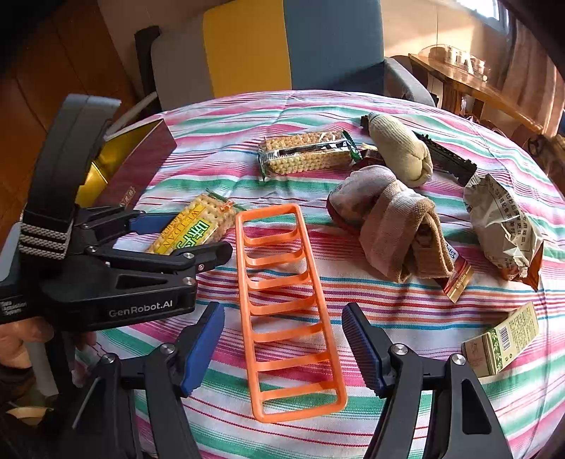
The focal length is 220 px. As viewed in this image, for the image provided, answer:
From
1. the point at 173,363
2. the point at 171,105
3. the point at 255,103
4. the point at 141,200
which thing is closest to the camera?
the point at 173,363

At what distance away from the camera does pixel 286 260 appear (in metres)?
0.155

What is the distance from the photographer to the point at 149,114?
3.173ft

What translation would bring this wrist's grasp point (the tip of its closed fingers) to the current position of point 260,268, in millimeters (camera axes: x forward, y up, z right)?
(30, 21, -17)

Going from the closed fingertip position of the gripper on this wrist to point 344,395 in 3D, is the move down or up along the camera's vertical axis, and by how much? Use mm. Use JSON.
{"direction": "down", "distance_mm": 37}

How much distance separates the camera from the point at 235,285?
15.5 cm

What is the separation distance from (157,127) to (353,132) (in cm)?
26.8

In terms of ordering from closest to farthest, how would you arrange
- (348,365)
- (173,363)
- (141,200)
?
(173,363) < (348,365) < (141,200)

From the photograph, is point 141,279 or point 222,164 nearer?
point 141,279

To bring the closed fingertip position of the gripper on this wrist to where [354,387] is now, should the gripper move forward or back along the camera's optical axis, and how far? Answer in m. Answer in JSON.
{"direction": "back", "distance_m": 0.024}

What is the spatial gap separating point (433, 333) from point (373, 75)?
905 millimetres

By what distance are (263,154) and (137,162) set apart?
0.164 m

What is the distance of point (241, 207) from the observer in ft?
0.639

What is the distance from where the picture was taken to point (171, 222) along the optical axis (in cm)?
18.3

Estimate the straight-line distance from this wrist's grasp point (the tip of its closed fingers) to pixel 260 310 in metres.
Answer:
0.016

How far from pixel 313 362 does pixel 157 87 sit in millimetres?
1360

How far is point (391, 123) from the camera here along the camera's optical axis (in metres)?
0.156

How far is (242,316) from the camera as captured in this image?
0.375ft

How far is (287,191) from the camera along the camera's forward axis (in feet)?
0.658

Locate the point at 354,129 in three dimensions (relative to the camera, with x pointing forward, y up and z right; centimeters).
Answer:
(24.4, 15.5, 9.5)

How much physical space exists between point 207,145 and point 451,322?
1.123ft

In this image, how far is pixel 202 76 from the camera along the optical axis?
28.99 inches

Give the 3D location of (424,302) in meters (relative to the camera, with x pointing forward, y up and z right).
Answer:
(0.125, -0.038, 0.100)

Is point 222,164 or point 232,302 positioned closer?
point 232,302

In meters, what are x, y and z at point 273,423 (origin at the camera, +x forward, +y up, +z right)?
(0.100, -0.107, -0.005)

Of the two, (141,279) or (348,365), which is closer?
(141,279)

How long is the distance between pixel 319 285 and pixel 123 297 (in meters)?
0.102
